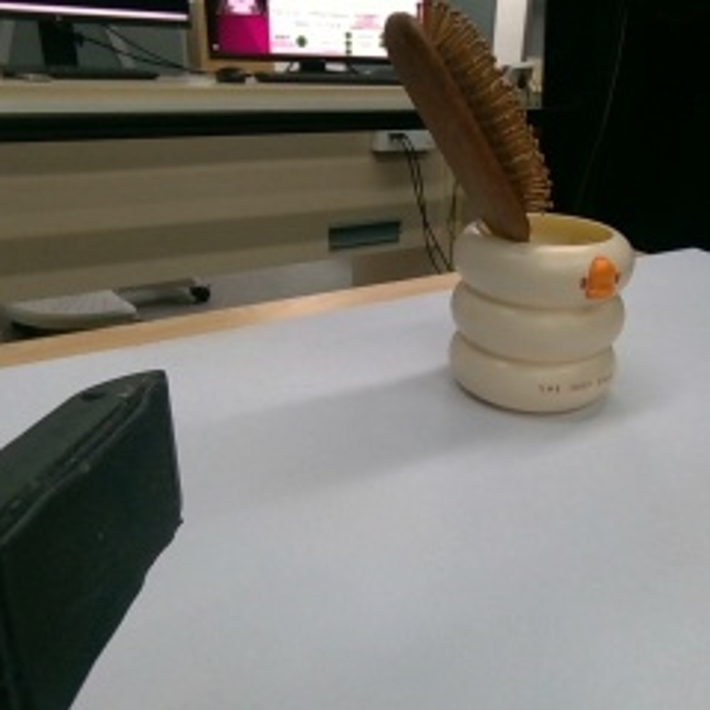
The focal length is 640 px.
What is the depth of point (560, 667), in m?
0.21
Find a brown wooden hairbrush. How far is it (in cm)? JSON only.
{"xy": [465, 102], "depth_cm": 30.0}
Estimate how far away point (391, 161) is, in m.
1.64
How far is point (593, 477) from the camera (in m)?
0.32
